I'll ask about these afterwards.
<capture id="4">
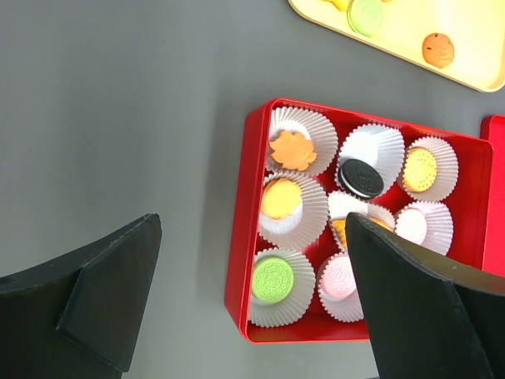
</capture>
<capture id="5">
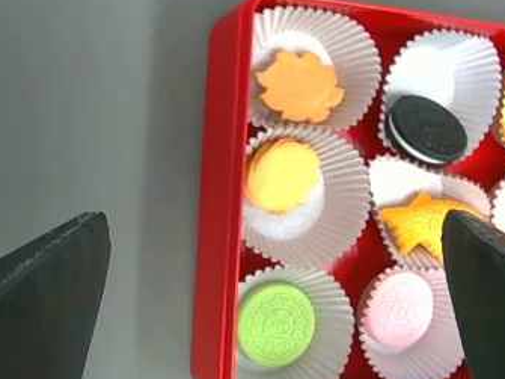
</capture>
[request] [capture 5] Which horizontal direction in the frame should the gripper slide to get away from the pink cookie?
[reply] Left.
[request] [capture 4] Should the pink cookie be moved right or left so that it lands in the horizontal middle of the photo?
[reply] Left.
